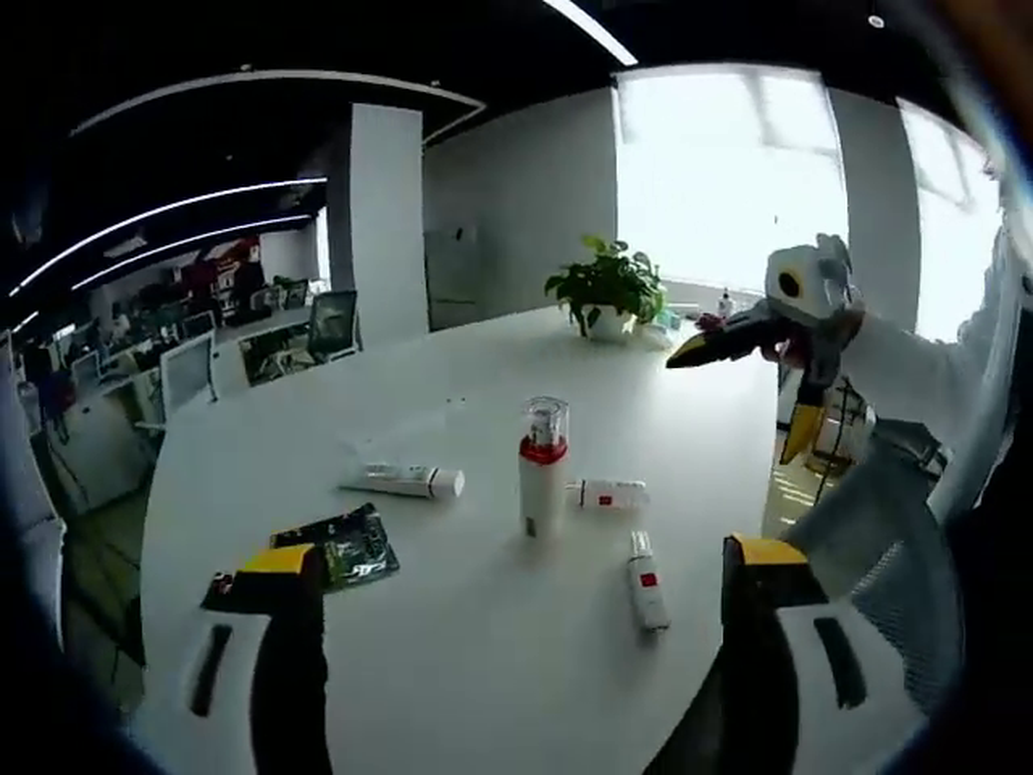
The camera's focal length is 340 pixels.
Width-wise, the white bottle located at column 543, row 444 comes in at 44 mm.
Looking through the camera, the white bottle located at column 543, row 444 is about 307 mm away.
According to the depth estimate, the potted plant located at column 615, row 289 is 1011 mm from the camera.
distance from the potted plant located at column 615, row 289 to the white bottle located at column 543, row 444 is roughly 836 mm
